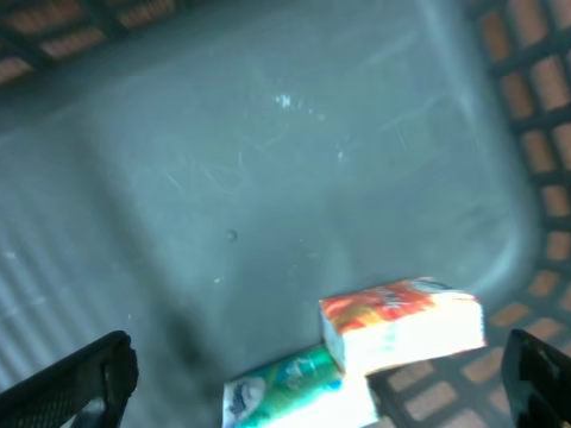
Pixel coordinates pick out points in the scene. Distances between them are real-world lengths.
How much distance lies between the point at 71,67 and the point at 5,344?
15.3 cm

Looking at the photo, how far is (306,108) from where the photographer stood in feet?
0.73

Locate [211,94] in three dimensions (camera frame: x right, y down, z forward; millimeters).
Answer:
(-40, -66, 217)

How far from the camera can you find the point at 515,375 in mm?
85

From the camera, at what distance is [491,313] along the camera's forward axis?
0.737ft

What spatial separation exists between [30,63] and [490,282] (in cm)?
27.7

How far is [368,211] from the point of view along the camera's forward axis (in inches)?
9.06

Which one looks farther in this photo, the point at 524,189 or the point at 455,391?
the point at 524,189

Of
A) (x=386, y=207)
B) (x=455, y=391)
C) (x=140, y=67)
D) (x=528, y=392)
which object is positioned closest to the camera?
(x=528, y=392)

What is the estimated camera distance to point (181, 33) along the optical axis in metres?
0.21

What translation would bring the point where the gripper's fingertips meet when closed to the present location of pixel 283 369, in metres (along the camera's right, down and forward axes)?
(-0.008, 0.053, 0.120)

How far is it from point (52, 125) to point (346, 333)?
0.18 metres

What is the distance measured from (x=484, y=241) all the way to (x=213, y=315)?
0.17 metres

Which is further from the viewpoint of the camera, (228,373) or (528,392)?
(228,373)

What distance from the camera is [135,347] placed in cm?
22.8

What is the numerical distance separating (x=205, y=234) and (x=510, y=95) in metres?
0.19

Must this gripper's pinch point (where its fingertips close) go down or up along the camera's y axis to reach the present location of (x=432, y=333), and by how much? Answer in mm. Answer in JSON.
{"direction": "down", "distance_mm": 25}

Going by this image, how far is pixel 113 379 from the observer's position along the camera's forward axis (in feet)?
0.29

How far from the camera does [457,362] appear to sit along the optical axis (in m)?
0.20

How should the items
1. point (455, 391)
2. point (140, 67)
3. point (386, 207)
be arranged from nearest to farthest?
point (455, 391) → point (140, 67) → point (386, 207)

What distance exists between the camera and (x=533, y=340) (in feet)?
0.26

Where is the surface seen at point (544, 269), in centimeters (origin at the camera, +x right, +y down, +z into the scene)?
(15.8, 3.4, 22.1)

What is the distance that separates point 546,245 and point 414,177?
93mm

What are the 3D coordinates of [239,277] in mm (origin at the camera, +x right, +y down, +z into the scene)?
(-26, 37, 228)

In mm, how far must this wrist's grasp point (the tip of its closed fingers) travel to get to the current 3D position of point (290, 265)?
135

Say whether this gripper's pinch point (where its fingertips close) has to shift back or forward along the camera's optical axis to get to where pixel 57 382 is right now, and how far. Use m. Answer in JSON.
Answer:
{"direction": "back", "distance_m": 0.022}
